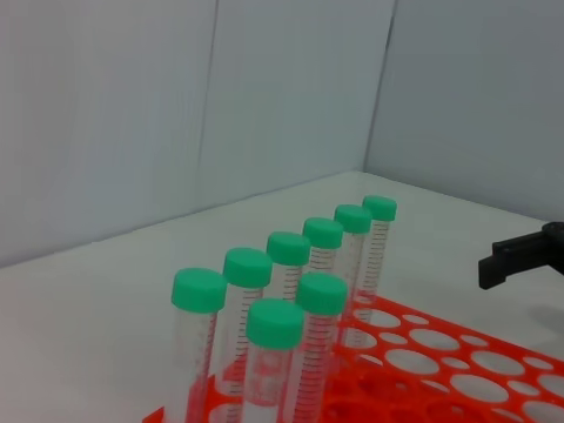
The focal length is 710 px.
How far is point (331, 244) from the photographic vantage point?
367 mm

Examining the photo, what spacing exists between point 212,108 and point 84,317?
28.0 cm

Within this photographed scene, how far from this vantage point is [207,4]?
25.35 inches

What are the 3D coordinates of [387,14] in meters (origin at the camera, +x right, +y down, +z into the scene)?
(0.137, -0.256, 0.942)

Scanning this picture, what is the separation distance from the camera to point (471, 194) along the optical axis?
0.951 meters

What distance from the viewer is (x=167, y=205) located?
68.7cm

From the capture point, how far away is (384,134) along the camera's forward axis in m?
0.998

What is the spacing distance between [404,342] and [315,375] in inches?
4.54

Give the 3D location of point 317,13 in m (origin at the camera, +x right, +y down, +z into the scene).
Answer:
(0.040, -0.219, 0.800)

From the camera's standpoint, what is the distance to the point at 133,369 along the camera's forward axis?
43.4 centimetres

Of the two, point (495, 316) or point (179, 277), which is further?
point (495, 316)

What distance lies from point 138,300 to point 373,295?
0.179 metres

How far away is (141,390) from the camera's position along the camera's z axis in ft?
1.358

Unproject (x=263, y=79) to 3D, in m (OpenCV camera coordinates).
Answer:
(-0.019, -0.139, 0.754)

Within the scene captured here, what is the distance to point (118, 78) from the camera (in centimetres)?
58.2

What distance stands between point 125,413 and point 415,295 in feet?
0.991

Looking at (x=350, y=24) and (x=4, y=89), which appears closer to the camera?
(x=4, y=89)

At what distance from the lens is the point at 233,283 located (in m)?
0.308

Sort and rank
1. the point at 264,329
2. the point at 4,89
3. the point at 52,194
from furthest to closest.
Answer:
the point at 52,194
the point at 4,89
the point at 264,329

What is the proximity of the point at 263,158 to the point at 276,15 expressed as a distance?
0.155 metres

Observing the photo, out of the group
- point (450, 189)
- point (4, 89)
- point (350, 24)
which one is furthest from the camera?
point (450, 189)

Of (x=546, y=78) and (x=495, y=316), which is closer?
(x=495, y=316)

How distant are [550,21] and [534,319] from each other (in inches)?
16.63
